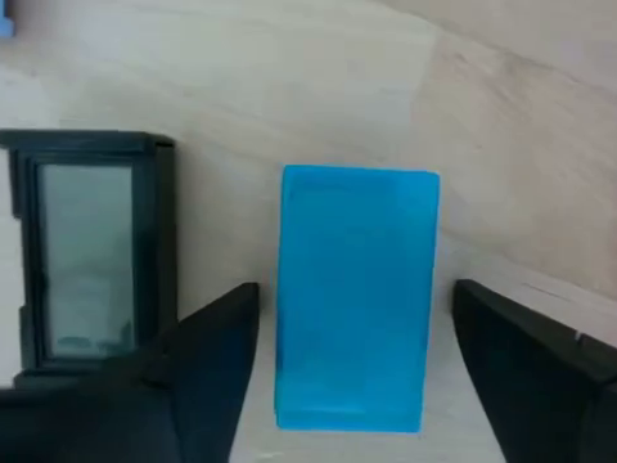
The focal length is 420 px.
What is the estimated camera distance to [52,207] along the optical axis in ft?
0.29

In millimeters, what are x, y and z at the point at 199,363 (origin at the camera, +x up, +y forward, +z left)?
(-22, 69, 18)

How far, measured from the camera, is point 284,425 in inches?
3.40

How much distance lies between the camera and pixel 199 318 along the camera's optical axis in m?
0.08

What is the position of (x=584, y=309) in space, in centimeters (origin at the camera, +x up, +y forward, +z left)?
(-1.9, 10.2, -6.9)

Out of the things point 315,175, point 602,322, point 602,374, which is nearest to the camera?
point 602,374

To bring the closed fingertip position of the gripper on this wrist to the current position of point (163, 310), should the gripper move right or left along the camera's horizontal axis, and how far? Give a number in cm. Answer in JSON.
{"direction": "left", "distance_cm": 4.6}

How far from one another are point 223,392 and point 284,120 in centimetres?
6.0

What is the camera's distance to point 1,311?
0.11 metres

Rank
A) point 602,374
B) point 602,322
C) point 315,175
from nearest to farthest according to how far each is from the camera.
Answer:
point 602,374 → point 315,175 → point 602,322

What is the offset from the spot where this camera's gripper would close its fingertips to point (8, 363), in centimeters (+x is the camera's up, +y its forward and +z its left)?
(-1.6, 0.1, 9.2)

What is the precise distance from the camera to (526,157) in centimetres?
9.7

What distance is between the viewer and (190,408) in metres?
0.07

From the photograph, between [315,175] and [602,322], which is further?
[602,322]

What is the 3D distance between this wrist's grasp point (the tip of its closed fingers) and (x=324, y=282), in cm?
3.0

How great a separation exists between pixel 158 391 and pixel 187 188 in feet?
0.18

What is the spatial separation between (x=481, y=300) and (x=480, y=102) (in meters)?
0.04

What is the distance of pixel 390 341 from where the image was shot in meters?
0.08

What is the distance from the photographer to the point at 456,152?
9.7 cm

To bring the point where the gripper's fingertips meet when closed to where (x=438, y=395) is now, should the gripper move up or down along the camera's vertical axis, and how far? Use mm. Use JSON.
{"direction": "down", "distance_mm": 24}

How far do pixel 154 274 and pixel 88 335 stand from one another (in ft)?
0.07

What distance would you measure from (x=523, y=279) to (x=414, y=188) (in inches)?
1.73

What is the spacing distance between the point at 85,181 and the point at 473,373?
0.309 feet

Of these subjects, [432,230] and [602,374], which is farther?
[432,230]

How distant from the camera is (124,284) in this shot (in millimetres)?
90

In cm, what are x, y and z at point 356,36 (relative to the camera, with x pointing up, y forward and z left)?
(4.4, 9.4, -1.1)
